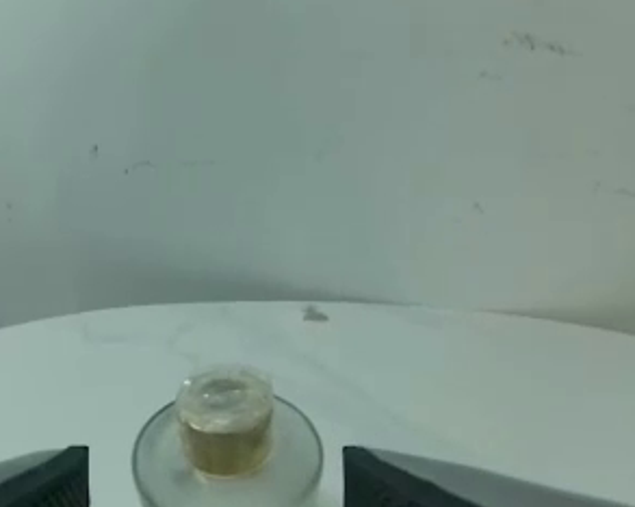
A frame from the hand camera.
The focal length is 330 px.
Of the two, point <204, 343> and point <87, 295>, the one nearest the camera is point <204, 343>.
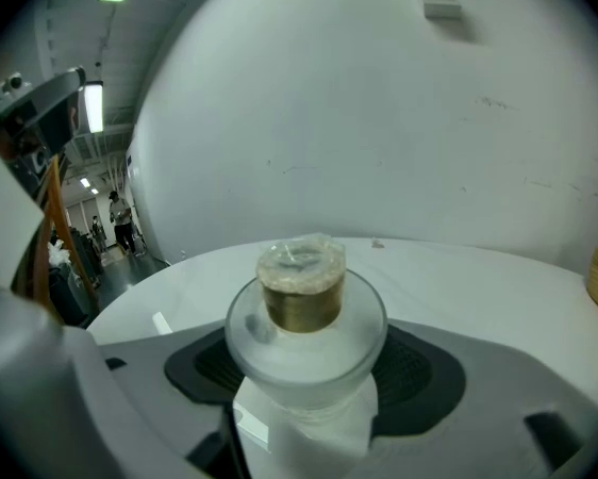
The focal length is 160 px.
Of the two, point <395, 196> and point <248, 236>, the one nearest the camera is point <395, 196>.
